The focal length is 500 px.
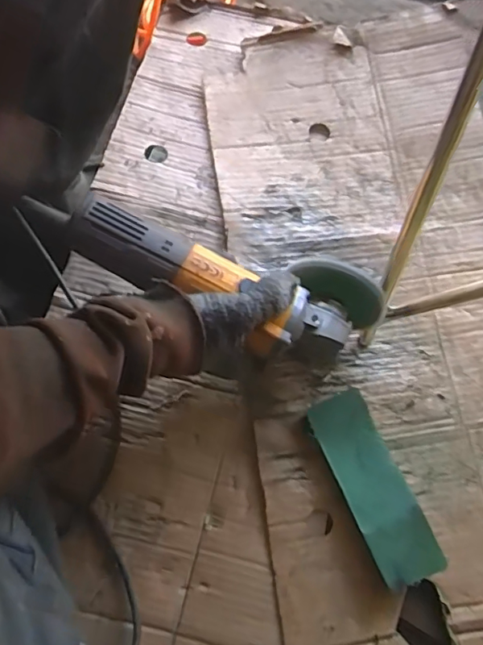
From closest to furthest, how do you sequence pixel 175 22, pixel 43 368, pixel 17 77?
pixel 43 368 < pixel 17 77 < pixel 175 22

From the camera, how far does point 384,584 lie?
1.456 ft

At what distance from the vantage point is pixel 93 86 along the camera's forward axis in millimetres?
450

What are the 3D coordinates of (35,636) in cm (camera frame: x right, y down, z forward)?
(-10.3, 15.8, 25.3)

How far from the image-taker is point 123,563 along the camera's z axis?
0.45 m

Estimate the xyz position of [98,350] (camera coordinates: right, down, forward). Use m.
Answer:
(-0.101, 0.020, 0.354)

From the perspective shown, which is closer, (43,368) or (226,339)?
(43,368)

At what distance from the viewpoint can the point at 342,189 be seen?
59.0 centimetres

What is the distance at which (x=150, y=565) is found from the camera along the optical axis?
45.5cm

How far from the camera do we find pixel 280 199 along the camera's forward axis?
57.4 centimetres

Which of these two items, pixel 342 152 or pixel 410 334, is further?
pixel 342 152

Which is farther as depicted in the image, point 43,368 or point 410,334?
point 410,334

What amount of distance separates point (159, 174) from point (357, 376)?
31.6 centimetres

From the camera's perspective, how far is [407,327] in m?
0.54

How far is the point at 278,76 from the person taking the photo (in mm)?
627

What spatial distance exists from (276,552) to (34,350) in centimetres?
28.5

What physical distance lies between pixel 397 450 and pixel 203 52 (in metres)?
0.53

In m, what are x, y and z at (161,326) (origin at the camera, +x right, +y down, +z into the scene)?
(-0.061, 0.003, 0.384)

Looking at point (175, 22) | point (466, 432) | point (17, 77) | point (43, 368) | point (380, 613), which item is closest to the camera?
point (43, 368)

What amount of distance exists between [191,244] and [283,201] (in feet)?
0.58

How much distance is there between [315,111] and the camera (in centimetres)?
61.3

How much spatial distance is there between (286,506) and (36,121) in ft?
1.31

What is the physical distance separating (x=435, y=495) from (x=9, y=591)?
0.37m
